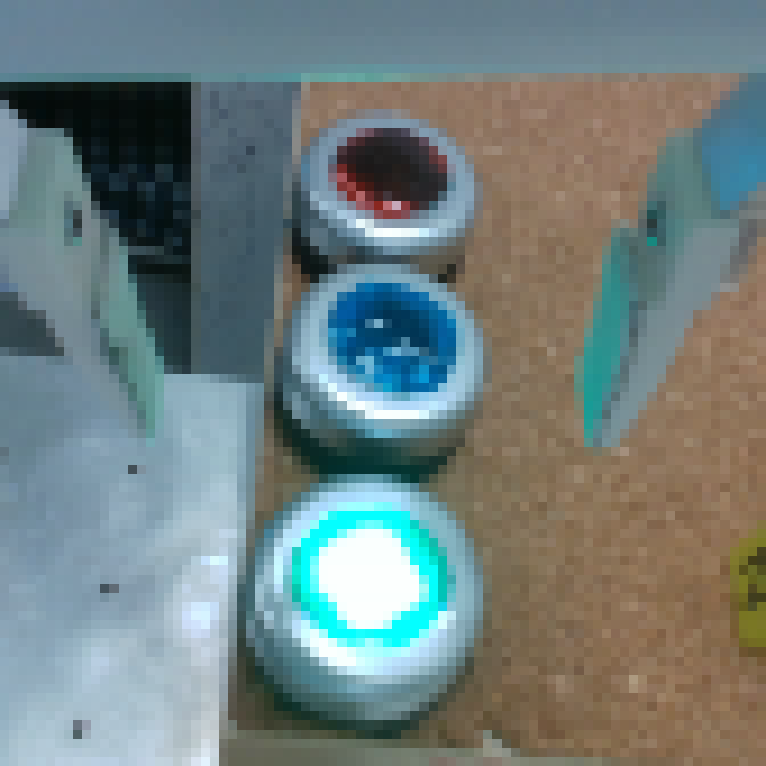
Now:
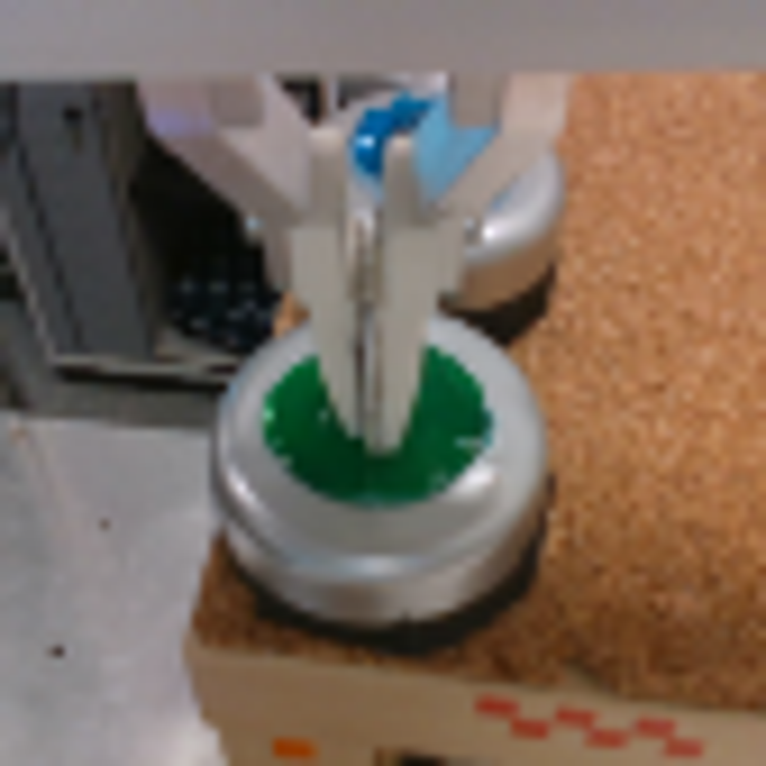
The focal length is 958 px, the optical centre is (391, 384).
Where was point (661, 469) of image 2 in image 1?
[549, 577]
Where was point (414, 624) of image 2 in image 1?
[393, 721]
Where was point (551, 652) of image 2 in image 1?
[477, 725]
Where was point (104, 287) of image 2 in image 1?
out of view
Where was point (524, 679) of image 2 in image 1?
[459, 745]
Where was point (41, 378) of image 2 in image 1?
out of view
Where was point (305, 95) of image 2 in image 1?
out of view
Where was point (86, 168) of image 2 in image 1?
out of view
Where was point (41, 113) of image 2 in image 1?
out of view
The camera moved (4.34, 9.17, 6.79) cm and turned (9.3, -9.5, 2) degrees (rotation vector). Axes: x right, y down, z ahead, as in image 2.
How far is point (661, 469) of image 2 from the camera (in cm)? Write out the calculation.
Match in image 1: (549, 577)
Lens distortion: small
With the camera's turn undone = (549, 577) rotated by (-9.3, 9.5, -2) degrees = (741, 750)
Parallax in y = 750 − 469 = 281 px
Pixels from centre = 750 − 384 = 366 px
Depth = (focal length × move down − pixels from centre × move ahead) / parallax = (958 × 9.17 − 366 × 6.79) / 281 = (8784.86 − 2485.14) / 281 = 6299.72 / 281 = 22.4 cm
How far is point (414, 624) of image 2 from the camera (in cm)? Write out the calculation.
Match in image 1: (393, 721)
Lens distortion: small
With the camera's turn undone = (393, 721) rotated by (-9.3, 9.5, -2) degrees = (576, 912)
Parallax in y = 912 − 624 = 288 px
Pixels from centre = 912 − 384 = 528 px
Depth = (focal length × move down − pixels from centre × move ahead) / parallax = (958 × 9.17 − 528 × 6.79) / 288 = (8784.86 − 3585.12) / 288 = 5199.74 / 288 = 18.1 cm
